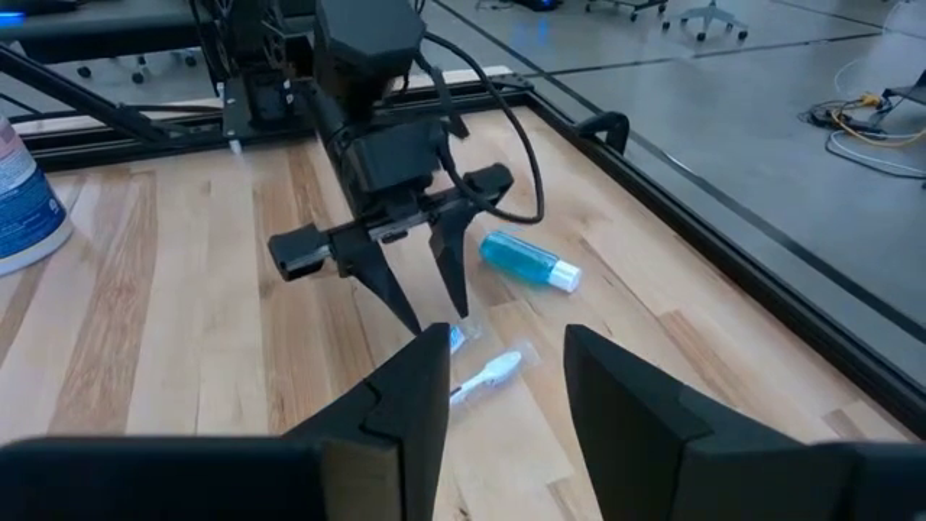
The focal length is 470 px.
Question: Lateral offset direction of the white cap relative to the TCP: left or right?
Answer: Right, no doubt.

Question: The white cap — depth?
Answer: 40.1 centimetres from the camera.

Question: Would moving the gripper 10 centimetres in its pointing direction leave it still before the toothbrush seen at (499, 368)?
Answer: yes

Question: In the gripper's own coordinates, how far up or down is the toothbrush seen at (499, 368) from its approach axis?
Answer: Estimate: 12.9 centimetres down.

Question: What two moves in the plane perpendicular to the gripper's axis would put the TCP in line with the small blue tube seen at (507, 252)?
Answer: Shift 2.8 centimetres right and 8.5 centimetres down.

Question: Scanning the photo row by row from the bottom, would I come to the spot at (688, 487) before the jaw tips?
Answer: Yes.

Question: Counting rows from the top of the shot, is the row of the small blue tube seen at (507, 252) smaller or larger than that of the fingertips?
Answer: The row number is smaller for the small blue tube seen at (507, 252).

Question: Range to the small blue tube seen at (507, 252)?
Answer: Approximately 42.5 centimetres.

